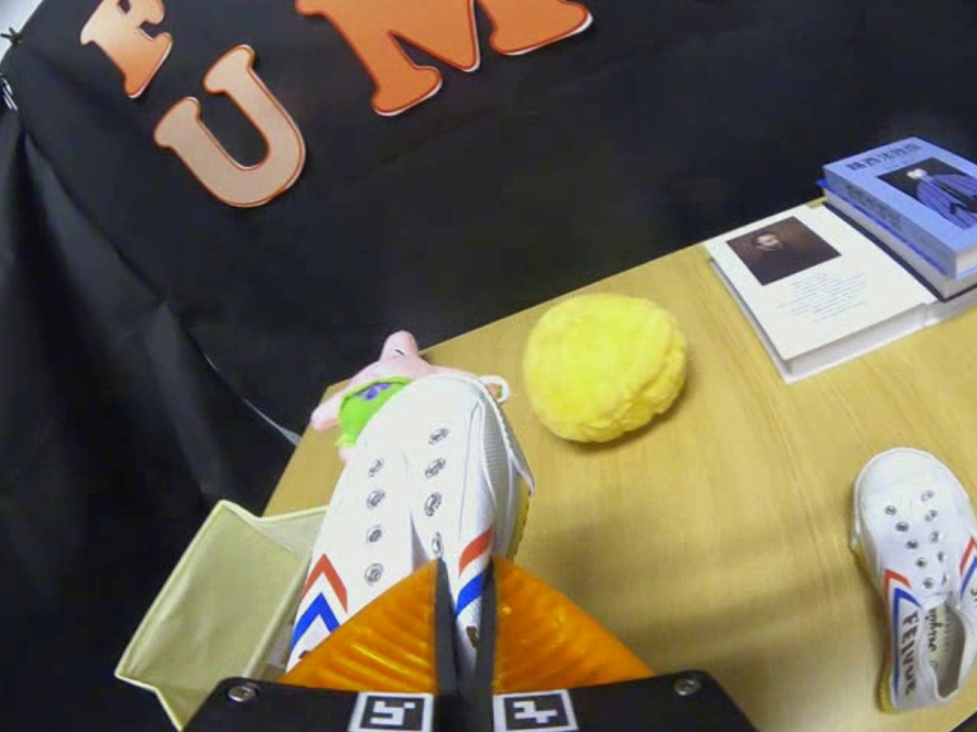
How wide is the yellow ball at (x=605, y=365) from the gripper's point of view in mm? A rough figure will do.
155mm

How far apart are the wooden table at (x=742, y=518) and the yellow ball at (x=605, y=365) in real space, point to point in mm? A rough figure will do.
185mm

